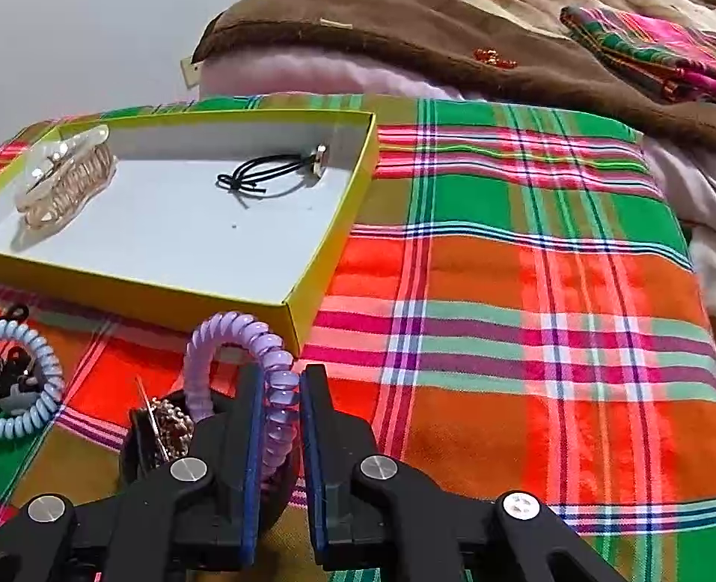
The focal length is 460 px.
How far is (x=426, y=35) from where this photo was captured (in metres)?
0.47

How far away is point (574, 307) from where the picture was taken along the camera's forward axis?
0.621 feet

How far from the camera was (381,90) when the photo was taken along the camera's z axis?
440 mm

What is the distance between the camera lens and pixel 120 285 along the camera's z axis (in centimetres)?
17.9

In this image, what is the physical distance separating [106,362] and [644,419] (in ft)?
0.75

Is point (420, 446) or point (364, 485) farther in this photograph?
point (420, 446)

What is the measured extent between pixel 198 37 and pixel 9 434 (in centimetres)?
127.0

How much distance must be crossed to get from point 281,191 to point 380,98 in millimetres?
131

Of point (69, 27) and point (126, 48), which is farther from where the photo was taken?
point (126, 48)

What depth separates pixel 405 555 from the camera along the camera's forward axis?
0.196 ft

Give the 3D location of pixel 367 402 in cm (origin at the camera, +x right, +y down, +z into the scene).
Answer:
(0.4, 4.1, 16.9)

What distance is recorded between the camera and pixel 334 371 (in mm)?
180

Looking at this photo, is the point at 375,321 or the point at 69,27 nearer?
the point at 375,321

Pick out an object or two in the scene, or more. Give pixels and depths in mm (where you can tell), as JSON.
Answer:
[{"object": "plaid bedspread", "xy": [521, 300], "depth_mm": 195}, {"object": "lilac coil hair tie", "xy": [240, 353]}]

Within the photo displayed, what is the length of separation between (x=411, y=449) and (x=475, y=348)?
5.0 centimetres

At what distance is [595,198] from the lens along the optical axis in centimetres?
23.9

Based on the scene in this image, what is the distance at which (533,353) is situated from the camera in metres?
0.18

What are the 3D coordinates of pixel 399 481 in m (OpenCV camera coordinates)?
(0.008, 0.034, 0.077)
